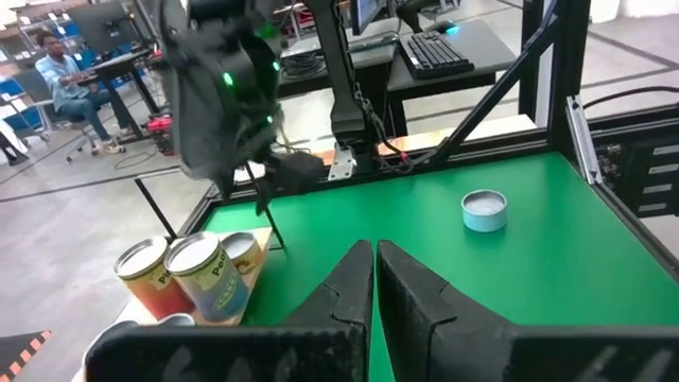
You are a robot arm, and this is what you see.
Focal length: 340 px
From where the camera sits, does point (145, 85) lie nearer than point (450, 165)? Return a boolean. False
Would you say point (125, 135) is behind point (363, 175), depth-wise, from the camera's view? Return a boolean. True
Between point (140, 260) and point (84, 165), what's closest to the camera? Point (140, 260)
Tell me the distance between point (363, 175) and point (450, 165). 6.8 inches
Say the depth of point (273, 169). 15.1 inches
